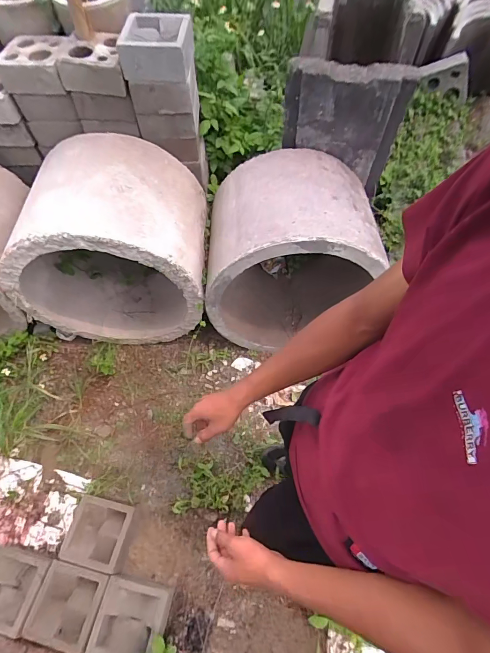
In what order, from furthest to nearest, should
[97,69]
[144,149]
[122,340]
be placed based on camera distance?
[122,340] > [144,149] > [97,69]

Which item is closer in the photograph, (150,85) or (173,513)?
(150,85)

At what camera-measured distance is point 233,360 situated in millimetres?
1593

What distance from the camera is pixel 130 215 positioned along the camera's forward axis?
111.4 cm

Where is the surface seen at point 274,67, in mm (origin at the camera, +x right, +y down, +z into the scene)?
(137, -1190, 1623)

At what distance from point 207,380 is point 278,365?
3.440 ft

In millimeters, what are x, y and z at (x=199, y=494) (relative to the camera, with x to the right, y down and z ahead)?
(-170, 628, 1316)

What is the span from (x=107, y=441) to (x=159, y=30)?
1418 millimetres

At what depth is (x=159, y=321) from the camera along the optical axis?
1.659m

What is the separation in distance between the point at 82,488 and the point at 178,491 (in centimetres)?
36.6

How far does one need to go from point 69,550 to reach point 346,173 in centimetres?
165.9

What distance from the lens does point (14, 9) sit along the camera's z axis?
1.068 metres

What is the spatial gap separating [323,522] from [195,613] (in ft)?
3.213

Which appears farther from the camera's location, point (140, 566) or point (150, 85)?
point (140, 566)

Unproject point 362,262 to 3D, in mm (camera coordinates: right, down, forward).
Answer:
(384, -211, 1156)

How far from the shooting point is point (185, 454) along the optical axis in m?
1.395

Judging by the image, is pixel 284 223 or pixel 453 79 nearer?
pixel 284 223

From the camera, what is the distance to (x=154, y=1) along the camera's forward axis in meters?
1.991

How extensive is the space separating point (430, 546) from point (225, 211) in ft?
3.993

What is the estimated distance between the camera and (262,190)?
1234 millimetres

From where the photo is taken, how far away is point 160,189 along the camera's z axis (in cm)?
121.8

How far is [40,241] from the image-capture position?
3.394 feet

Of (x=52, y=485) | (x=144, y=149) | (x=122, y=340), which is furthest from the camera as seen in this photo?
(x=122, y=340)
